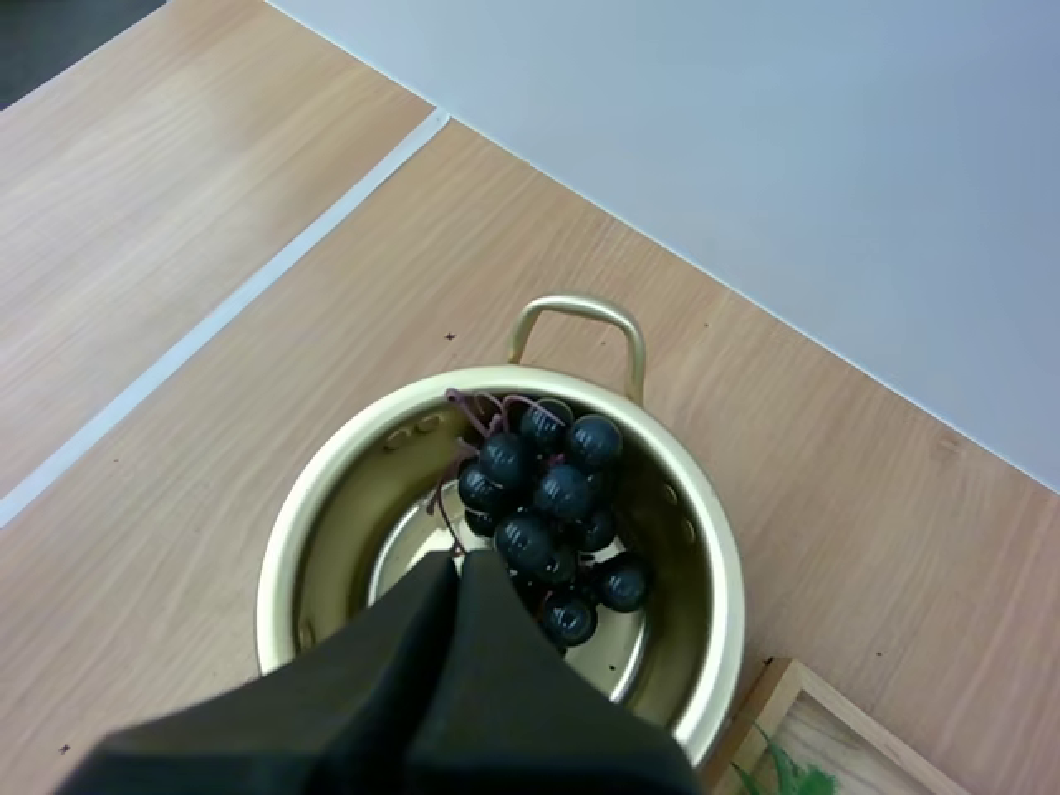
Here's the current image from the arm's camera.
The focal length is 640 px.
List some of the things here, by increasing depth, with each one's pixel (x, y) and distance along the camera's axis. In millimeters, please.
black grape bunch: [539, 481]; 234 mm
gold metal pot: [355, 520]; 259 mm
wooden tray: [802, 713]; 260 mm

